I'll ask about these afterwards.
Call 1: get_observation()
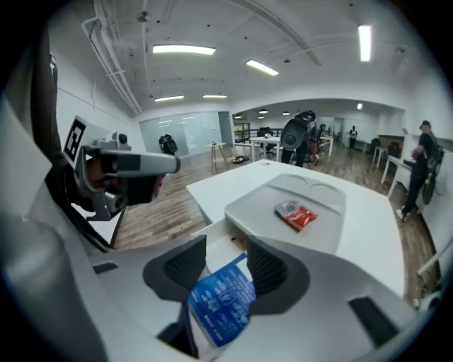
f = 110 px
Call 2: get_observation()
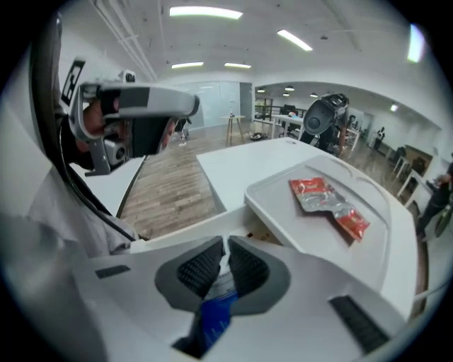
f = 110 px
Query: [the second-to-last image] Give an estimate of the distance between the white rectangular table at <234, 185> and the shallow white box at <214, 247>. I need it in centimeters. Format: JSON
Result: {"answer_cm": 30.0}
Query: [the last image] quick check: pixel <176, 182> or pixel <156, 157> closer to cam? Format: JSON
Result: {"answer": "pixel <176, 182>"}
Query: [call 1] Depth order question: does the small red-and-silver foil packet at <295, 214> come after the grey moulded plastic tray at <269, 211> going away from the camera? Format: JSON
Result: {"answer": false}
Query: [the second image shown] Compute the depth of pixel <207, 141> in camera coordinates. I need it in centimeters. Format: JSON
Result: {"answer_cm": 318.5}
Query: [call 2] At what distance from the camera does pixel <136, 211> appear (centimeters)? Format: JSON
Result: {"answer_cm": 115.0}
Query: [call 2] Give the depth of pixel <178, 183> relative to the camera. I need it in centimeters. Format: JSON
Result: {"answer_cm": 157.7}
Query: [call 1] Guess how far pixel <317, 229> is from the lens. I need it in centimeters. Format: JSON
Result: {"answer_cm": 13.0}
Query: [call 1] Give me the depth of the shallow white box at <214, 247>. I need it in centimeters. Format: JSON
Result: {"answer_cm": 20.1}
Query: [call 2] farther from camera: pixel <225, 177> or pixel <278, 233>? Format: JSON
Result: {"answer": "pixel <225, 177>"}
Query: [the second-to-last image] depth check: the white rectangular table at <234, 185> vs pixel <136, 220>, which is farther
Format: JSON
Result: {"answer": "pixel <136, 220>"}
